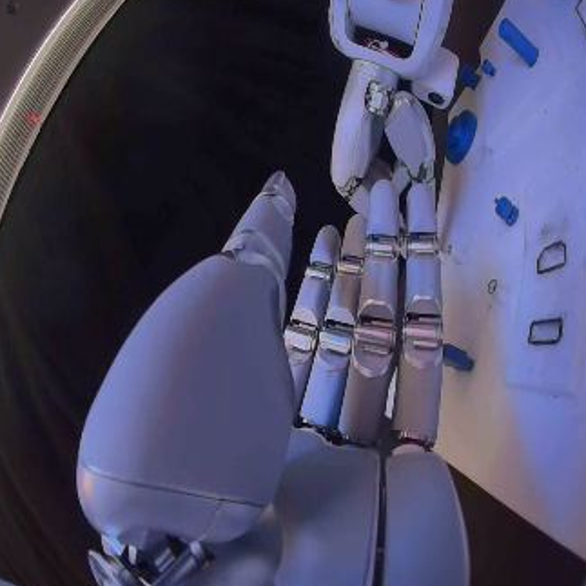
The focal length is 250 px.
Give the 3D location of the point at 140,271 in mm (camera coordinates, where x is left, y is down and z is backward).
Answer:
(476, -53, -677)

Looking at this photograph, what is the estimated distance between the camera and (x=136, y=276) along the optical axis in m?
0.675

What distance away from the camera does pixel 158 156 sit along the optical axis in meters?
0.705

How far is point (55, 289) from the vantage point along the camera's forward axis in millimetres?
650

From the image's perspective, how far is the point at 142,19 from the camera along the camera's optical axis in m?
0.769

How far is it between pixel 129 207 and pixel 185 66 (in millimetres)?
509

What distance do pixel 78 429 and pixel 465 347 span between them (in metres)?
1.065

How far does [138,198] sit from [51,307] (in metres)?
0.509

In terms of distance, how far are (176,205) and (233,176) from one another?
193 millimetres

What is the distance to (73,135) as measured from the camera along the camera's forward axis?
702 mm

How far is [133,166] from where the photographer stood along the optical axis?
2.298 ft

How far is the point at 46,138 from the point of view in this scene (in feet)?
2.281

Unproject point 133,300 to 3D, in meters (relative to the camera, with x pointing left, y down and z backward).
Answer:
(0.498, 0.022, -0.669)

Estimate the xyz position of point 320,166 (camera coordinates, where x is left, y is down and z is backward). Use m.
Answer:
(-0.089, -0.305, -0.712)

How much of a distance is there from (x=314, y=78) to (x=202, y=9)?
635 millimetres

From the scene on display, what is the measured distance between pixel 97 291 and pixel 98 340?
0.449 feet

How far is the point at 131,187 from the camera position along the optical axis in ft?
2.278

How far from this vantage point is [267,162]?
0.712 metres
